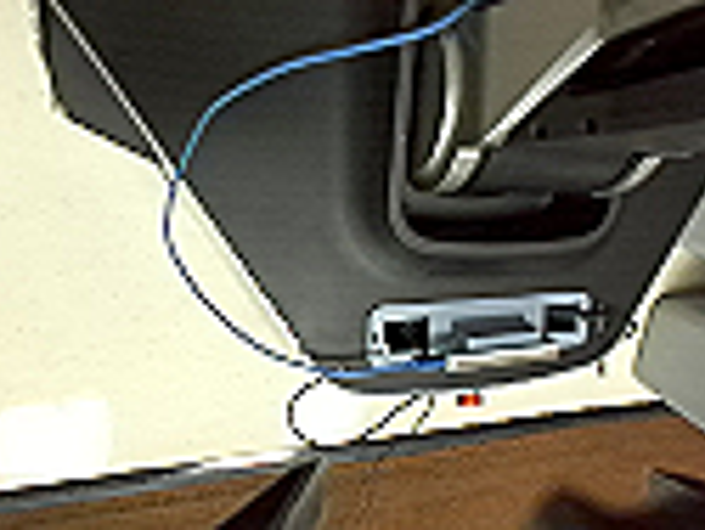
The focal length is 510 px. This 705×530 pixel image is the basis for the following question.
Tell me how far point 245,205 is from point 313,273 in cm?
7.1

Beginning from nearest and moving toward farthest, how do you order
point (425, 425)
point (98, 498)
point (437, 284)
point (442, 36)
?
point (442, 36) < point (437, 284) < point (98, 498) < point (425, 425)

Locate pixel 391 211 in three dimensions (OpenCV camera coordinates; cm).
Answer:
(2.9, -3.9, 37.0)

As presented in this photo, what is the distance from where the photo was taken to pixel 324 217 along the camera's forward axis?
1.274 feet

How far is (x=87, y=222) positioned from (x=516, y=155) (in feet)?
1.843

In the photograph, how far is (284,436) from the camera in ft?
2.735

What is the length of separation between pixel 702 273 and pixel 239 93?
3.266ft

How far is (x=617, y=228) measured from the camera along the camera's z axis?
47.7 centimetres

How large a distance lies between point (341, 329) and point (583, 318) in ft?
0.802

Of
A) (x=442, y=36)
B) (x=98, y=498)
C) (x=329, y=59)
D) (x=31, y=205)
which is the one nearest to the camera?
(x=442, y=36)

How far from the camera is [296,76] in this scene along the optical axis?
1.182 feet

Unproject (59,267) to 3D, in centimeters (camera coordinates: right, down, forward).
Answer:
(-36.8, 0.4, 67.9)

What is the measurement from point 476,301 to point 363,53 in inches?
8.74

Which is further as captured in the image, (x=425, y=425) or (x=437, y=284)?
(x=425, y=425)

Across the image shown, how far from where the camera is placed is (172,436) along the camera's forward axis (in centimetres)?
78.1

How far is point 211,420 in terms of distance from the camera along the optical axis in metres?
0.789

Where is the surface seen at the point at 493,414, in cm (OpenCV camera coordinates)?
(26.3, 27.9, 93.3)

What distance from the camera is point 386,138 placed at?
36.6cm

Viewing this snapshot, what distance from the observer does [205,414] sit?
0.783 meters

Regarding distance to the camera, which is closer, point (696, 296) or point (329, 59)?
point (329, 59)

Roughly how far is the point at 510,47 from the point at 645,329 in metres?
0.911

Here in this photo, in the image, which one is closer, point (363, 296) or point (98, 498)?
point (363, 296)

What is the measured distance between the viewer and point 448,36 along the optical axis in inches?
12.22
